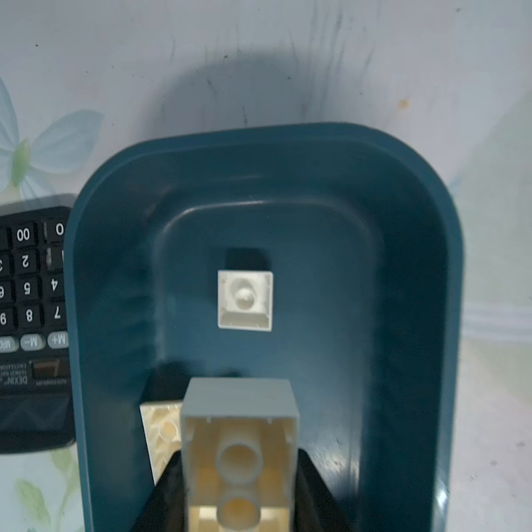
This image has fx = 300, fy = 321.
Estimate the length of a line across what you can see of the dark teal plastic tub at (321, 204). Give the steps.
True span ≈ 16.5 cm
Opposite edges: (69, 328), (458, 328)
Span in pixels = 458 - 69 = 389 px
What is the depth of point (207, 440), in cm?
8.0
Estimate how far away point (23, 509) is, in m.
0.248
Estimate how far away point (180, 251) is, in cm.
19.2
